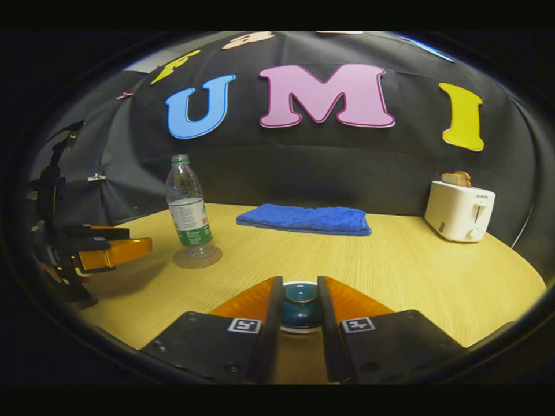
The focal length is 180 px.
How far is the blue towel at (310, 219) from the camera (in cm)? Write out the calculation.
Physical size ~ 34.0 cm
Edges: (237, 216), (366, 222)
Size in pixels = sqrt((366 - 237)**2 + (222 - 216)**2) = 129 px
Depth = focal length * physical size / size in pixels = 180 * 34.0 / 129 = 47.4 cm
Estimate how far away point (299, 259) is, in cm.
30.0
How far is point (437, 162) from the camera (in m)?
0.371
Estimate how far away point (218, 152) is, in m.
0.511
